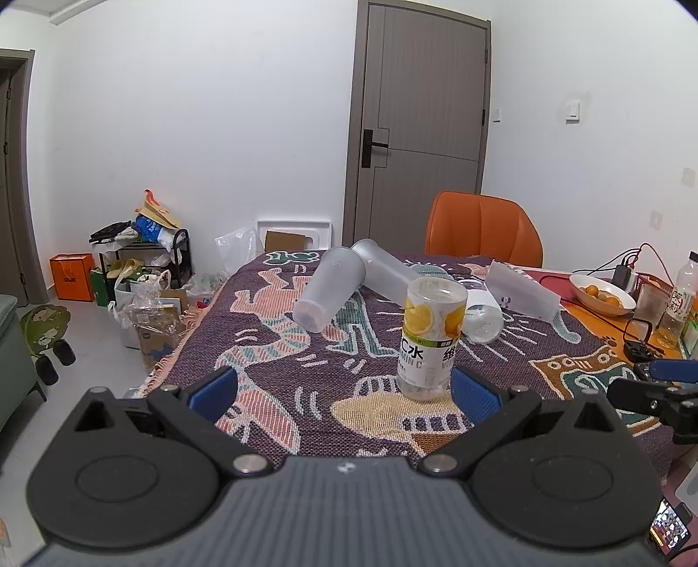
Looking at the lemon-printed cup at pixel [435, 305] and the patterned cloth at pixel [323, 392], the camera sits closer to the lemon-printed cup.
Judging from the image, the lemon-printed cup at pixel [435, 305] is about 12.9cm long.
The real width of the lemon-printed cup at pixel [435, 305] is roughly 5.4cm.
